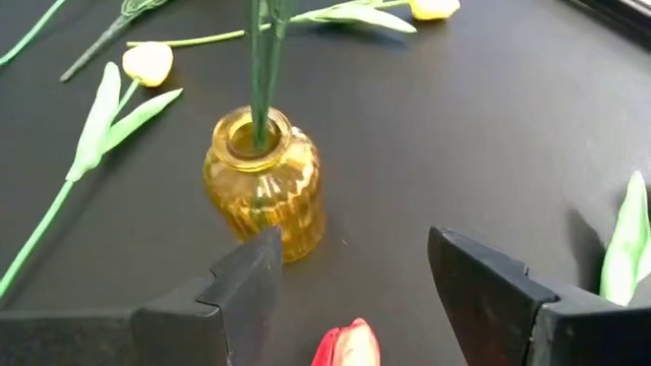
[request] If the yellow vase at (262,181) and the yellow tulip at (148,60) are sorted by x with reverse=False, which ends up last, the yellow vase at (262,181) or the yellow tulip at (148,60)?
Options: the yellow vase | the yellow tulip
[reply] the yellow vase
[request] Towing the yellow vase at (262,181) and the green stem at (190,41) away from the lens together, is the yellow vase at (262,181) the trailing one?
Options: no | yes
[reply] yes
[request] Mirror the photo across its vertical centre line. From the yellow tulip at (148,60), which way is the yellow vase at (262,181) now, right or left?
Options: left | right
[reply] left
[request] If the green stem at (190,41) slid a bit leftward in the camera's view, would the room between it and the gripper become smaller or larger?
Options: larger | smaller
[reply] larger
[request] If rows were numbered upward starting from the bottom edge, which of the green stem at (190,41) or the yellow vase at (262,181) would be in a higher-numbered row?
Options: the yellow vase | the green stem
[reply] the green stem
[request] Which is safer from a crop that removes the bottom part of the photo, the yellow vase at (262,181) or the yellow tulip at (148,60)?
Options: the yellow tulip | the yellow vase
[reply] the yellow tulip
